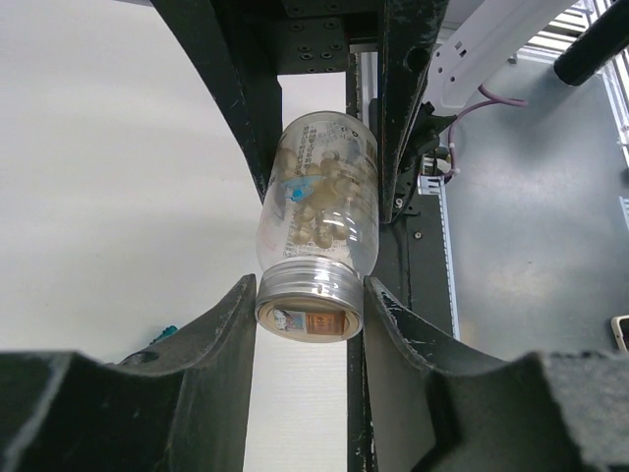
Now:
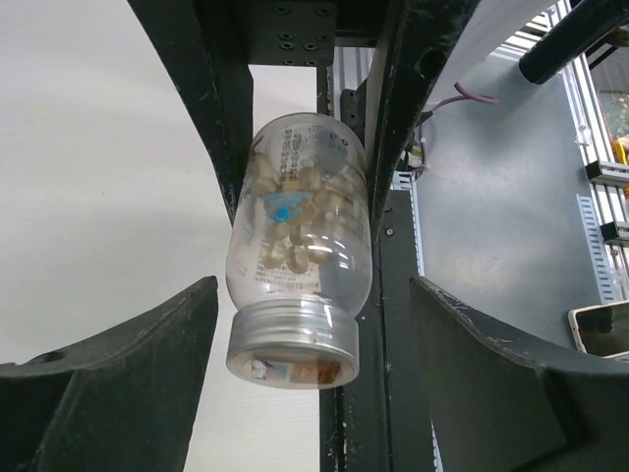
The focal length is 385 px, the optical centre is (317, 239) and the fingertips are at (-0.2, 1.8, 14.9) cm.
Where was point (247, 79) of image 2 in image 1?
[275, 88]
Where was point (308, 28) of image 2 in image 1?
[321, 39]
